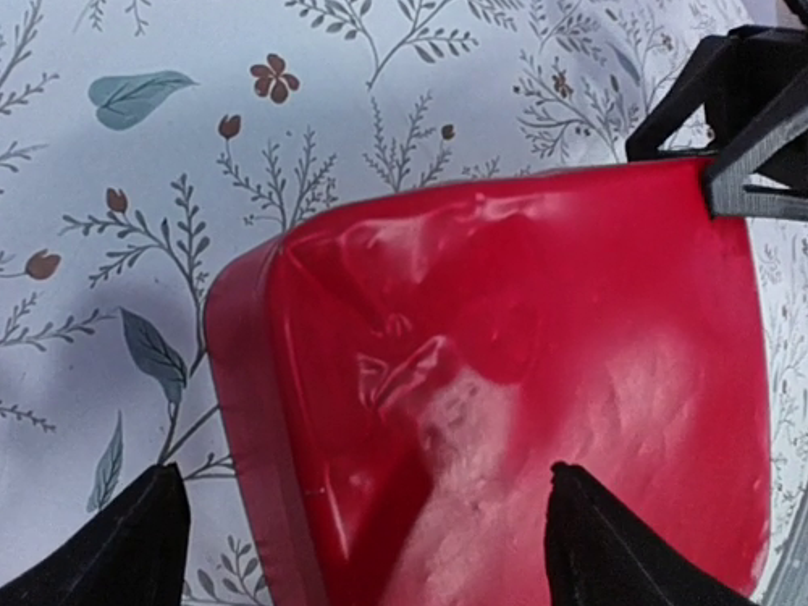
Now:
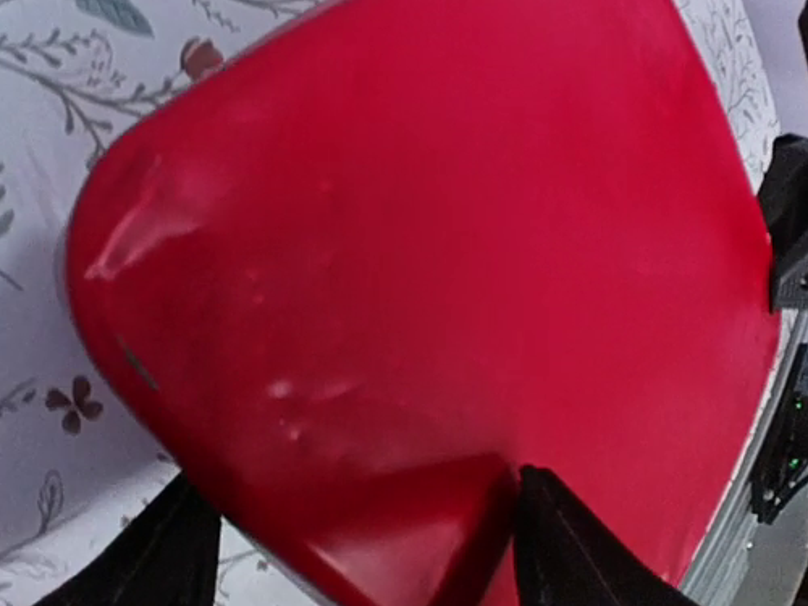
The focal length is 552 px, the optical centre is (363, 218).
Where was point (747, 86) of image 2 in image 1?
hidden
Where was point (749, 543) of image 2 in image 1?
out of view
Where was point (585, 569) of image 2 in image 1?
on the gripper
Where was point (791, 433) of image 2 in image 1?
out of view
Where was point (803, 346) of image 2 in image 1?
out of view
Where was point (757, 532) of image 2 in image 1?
out of view
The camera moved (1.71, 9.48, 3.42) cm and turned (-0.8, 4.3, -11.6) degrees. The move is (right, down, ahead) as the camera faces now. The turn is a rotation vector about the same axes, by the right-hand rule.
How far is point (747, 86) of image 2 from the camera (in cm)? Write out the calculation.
Match in image 1: hidden, so can't triangulate
Depth ≈ 38.6 cm
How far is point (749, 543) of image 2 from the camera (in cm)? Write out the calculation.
Match in image 1: out of view, so can't triangulate
Depth ≈ 34.3 cm
